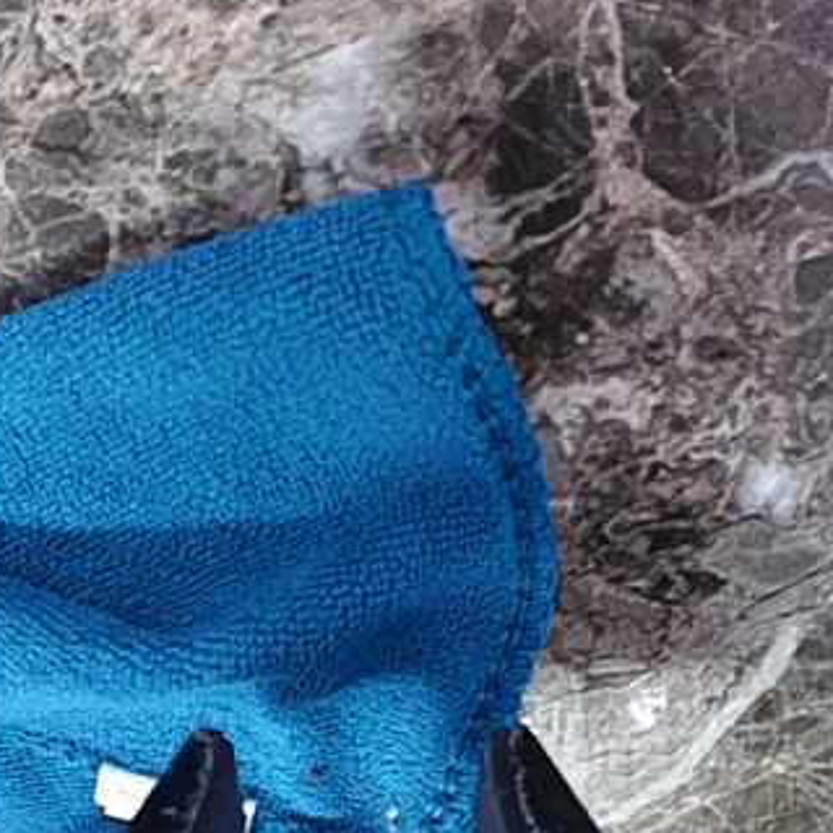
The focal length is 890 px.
Are you pointing at the blue towel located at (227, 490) closely enough that the miss is under 4 centimetres? Format: JSON
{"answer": true}
